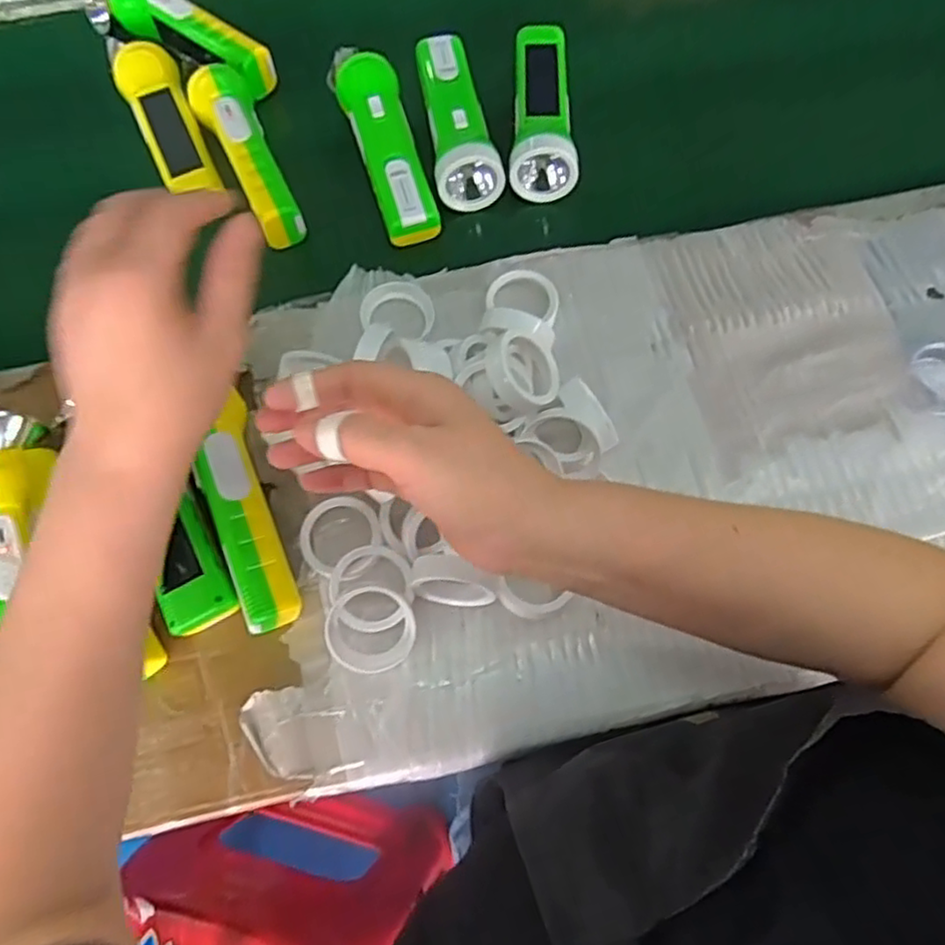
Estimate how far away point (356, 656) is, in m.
0.410
